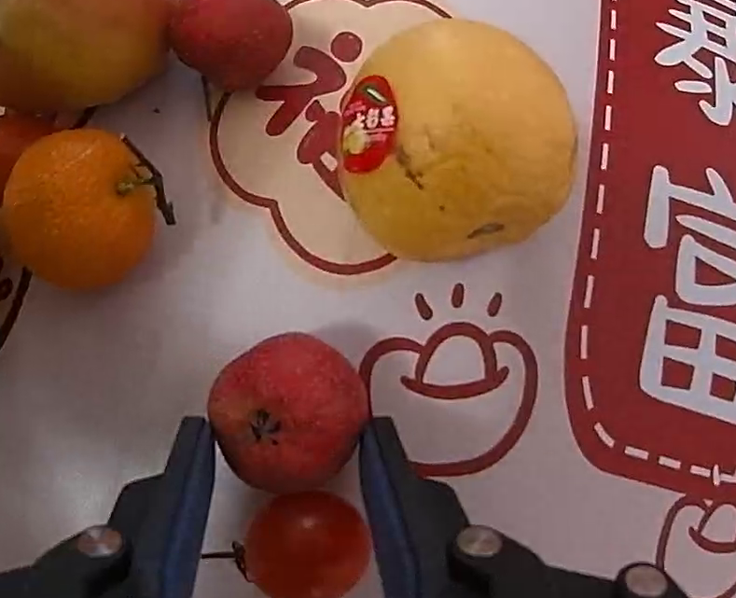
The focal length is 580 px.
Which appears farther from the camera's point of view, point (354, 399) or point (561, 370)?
point (561, 370)

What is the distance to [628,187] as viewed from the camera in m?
0.150

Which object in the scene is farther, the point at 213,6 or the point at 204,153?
the point at 204,153

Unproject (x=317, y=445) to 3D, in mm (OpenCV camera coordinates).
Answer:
(-10, 29, 110)

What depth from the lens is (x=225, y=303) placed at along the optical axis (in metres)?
0.145

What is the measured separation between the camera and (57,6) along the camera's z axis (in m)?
0.108

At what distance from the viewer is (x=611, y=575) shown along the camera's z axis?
13.0cm

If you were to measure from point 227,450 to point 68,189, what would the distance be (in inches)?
2.70

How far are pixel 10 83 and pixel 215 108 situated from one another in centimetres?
6.0

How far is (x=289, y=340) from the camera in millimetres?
118

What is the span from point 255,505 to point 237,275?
6.0 centimetres

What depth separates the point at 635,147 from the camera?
15.2 cm

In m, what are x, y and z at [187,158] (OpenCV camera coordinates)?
(-0.051, -0.040, 0.153)

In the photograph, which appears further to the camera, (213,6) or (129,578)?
(213,6)

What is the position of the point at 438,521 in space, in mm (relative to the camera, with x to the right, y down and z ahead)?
(12, 34, 84)

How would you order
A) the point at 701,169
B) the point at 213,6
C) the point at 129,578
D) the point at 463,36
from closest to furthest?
1. the point at 129,578
2. the point at 463,36
3. the point at 213,6
4. the point at 701,169

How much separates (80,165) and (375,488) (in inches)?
3.74

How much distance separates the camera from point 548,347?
142mm

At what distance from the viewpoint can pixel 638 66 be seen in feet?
0.519

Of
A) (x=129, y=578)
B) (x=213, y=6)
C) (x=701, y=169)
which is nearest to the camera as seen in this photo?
(x=129, y=578)

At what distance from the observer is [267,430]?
10.7 centimetres

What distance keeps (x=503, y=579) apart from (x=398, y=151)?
0.247ft
